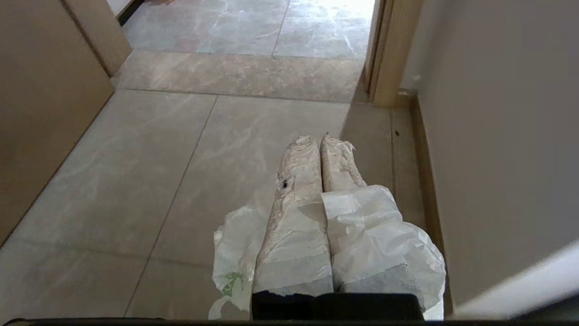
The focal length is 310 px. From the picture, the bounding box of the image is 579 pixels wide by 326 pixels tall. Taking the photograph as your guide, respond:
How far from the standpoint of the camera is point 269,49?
128.3 cm

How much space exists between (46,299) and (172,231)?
0.310 m

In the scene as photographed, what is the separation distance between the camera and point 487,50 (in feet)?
1.848

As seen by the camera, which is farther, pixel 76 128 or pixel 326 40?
pixel 326 40

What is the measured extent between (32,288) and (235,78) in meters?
0.864

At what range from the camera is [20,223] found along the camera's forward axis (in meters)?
0.845

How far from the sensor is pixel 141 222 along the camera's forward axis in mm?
830

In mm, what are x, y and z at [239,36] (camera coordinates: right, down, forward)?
(-220, -547, 1349)

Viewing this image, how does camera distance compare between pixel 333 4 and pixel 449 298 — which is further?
pixel 333 4

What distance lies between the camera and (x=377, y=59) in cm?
94.5

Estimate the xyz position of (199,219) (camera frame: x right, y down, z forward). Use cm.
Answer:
(-24.0, 14.9, 82.8)

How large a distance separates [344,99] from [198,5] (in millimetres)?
963

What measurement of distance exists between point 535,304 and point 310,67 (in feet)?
3.173

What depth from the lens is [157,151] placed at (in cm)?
97.9

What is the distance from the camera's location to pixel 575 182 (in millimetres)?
347

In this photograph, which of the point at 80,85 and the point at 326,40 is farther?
the point at 326,40

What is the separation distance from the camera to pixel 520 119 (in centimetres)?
45.3

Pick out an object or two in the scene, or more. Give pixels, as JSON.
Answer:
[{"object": "trash bag", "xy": [376, 239]}]
